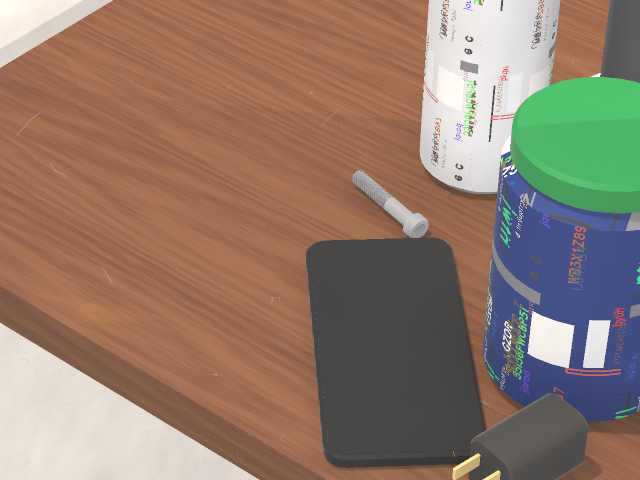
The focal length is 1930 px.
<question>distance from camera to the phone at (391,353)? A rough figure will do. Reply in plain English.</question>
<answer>The phone at (391,353) is at a depth of 90cm.</answer>
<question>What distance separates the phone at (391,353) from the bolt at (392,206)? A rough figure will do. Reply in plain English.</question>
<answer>A string stretched from the phone at (391,353) to the bolt at (392,206) would measure 11cm.</answer>
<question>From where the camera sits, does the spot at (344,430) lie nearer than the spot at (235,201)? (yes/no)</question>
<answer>yes</answer>
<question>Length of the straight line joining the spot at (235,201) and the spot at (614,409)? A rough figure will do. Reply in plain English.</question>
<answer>A straight line from the spot at (235,201) to the spot at (614,409) would be 24cm long.</answer>
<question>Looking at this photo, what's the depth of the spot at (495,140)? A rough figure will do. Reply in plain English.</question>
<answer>As far as I can tell, the spot at (495,140) is 98cm from the camera.</answer>
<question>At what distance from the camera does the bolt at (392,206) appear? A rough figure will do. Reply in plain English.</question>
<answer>The bolt at (392,206) appears at a camera distance of 98cm.</answer>
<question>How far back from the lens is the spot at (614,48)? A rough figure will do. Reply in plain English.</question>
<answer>From the viewpoint of this photo, the spot at (614,48) is 96cm away.</answer>
